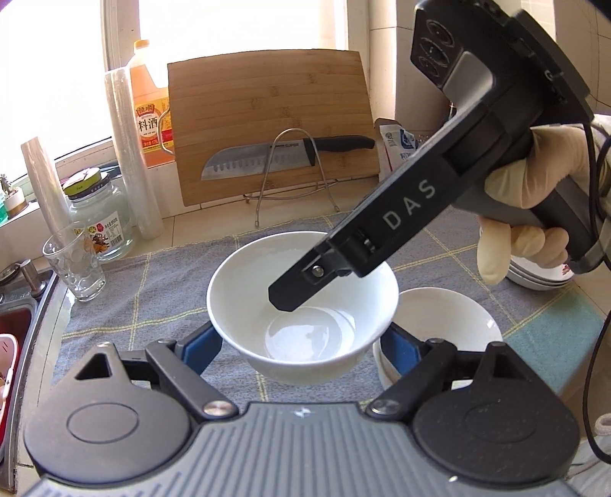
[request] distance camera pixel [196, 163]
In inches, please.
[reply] ~16.2 in
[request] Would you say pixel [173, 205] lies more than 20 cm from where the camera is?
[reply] Yep
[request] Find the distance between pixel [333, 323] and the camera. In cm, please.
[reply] ~16.6 cm
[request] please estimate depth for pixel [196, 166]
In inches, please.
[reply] ~16.3 in
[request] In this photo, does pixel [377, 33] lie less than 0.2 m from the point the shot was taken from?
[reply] Nope
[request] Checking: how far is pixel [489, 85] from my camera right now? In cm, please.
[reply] ~8.8 cm
